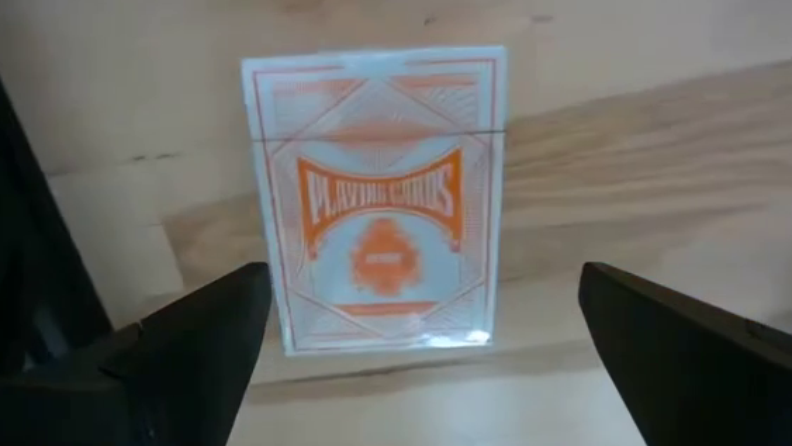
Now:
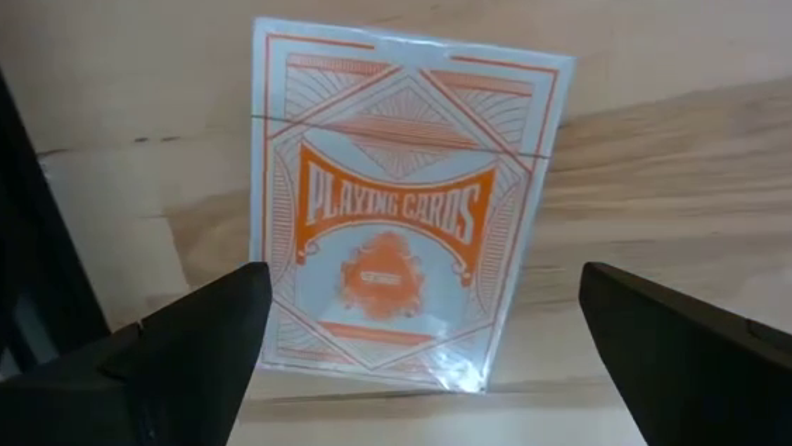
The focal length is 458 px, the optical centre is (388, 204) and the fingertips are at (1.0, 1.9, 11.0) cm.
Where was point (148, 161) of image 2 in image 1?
[145, 177]
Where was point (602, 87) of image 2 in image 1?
[532, 94]
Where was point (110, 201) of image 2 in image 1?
[110, 214]
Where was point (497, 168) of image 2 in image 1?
[462, 147]
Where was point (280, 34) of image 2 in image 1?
[265, 70]
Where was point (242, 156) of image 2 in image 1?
[242, 171]
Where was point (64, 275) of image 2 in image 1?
[71, 281]
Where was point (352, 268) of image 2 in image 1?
[358, 254]
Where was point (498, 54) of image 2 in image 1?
[444, 54]
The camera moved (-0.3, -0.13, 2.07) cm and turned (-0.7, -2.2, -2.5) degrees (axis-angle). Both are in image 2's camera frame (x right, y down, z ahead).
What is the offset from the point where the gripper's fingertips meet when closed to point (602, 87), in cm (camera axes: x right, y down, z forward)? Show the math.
Match in image 1: (532, 94)
Lens distortion: small
With the camera's turn undone = (532, 94) rotated by (0.7, 2.2, 2.5) degrees = (557, 93)
Shift in x = 557 - 602 = -45 px
Pixels from centre = 557 - 388 = 169 px
Depth = (focal length × move right - pixels from centre × move ahead) / shift = (458 × (-0.3) - 169 × 2.07) / (-45) = (-137.4 - 349.83) / (-45) = -487.23 / (-45) = 10.8 cm
Right of the camera = (x - centre x) × depth / focal length = (602 - 388) × 10.8 / 458 = 5.0 cm
Down from the camera = (y - centre y) × depth / focal length = (87 - 204) × 10.8 / 458 = -2.8 cm
From the fingertips = (right, down, depth) - fingertips = (5.0, -2.8, 10.8) - (1.0, 1.9, 11.0) = (4.0, -4.7, -0.2) cm
Between the fingers? no
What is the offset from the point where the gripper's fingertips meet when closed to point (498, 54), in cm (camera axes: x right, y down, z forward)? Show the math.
Match in image 1: (444, 54)
Lens distortion: small
With the camera's turn undone = (444, 54) rotated by (0.7, 2.2, 2.5) degrees = (469, 50)
Shift in x = 469 - 498 = -29 px
Pixels from centre = 469 - 388 = 81 px
Depth = (focal length × move right - pixels from centre × move ahead) / shift = (458 × (-0.3) - 81 × 2.07) / (-29) = (-137.4 - 167.67) / (-29) = -305.07 / (-29) = 10.5 cm
Right of the camera = (x - centre x) × depth / focal length = (498 - 388) × 10.5 / 458 = 2.5 cm
Down from the camera = (y - centre y) × depth / focal length = (54 - 204) × 10.5 / 458 = -3.4 cm
From the fingertips = (right, down, depth) - fingertips = (2.5, -3.4, 10.5) - (1.0, 1.9, 11.0) = (1.5, -5.3, -0.5) cm
Between the fingers? no
